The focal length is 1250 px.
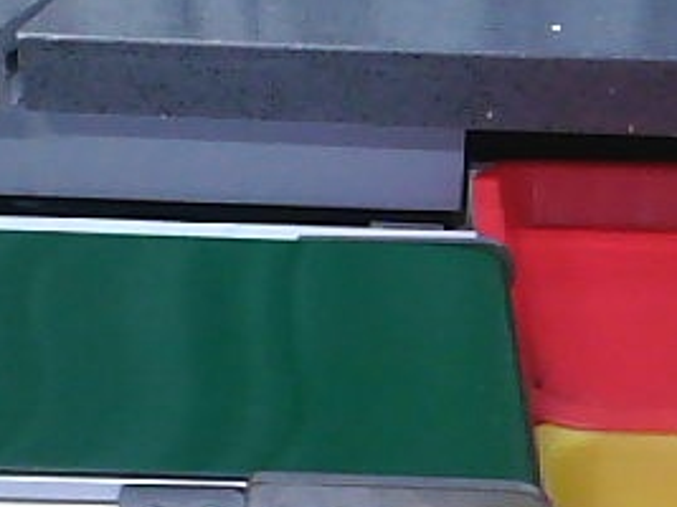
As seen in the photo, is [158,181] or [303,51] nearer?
[303,51]

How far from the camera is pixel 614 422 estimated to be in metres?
0.413

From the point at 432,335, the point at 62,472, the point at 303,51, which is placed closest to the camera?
the point at 62,472

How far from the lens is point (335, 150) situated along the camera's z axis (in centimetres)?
63.4

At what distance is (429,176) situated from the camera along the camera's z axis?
2.091ft

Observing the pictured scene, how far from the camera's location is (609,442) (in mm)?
408

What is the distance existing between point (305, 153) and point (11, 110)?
146mm

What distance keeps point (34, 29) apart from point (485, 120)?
22.3 cm

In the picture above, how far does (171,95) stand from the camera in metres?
0.613

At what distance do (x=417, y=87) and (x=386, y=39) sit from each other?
3.1 cm

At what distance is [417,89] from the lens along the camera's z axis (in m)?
0.602

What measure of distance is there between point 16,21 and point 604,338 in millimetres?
325

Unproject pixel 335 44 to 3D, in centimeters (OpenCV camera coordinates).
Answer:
(-0.1, -10.0, 60.3)

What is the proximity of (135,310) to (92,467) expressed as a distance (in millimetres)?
87

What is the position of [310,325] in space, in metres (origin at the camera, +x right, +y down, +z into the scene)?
(-0.009, 0.023, 0.399)

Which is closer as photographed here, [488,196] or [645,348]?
[645,348]

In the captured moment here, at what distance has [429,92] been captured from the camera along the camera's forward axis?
1.975ft

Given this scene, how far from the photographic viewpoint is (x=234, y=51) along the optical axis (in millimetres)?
601

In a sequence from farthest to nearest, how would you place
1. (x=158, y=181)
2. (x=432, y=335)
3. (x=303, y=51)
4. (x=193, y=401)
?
(x=158, y=181), (x=303, y=51), (x=432, y=335), (x=193, y=401)

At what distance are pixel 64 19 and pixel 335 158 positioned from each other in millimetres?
151

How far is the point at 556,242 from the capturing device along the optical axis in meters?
0.618

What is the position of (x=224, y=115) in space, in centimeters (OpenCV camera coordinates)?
(-5.6, -6.7, 61.6)

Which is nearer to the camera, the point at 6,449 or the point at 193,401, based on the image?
the point at 6,449
